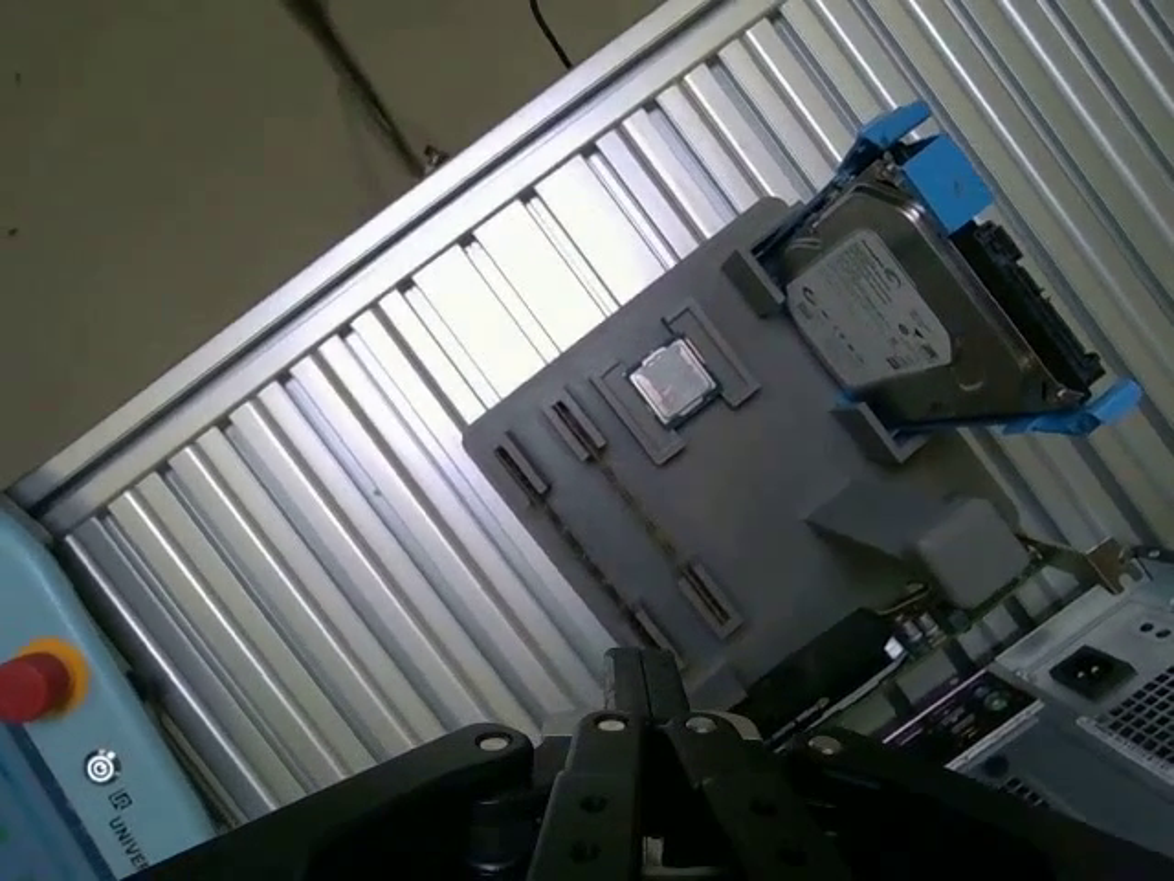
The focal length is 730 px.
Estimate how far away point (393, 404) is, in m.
0.375
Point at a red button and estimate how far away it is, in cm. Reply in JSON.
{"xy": [30, 689], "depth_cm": 31.7}
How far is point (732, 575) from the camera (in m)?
0.371
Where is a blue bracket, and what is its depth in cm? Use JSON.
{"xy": [947, 182], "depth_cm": 21.7}
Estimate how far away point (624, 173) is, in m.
0.374
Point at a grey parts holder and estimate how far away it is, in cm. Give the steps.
Pixel: (734, 516)
Edges: (579, 589), (839, 392)
Apparent size = √((839 − 579)² + (589 − 392)²) = 326 px
True size ≈ 16.7 cm
Depth = focal length × true size ÷ apparent size = 730 × 16.7 ÷ 326 = 37.4 cm
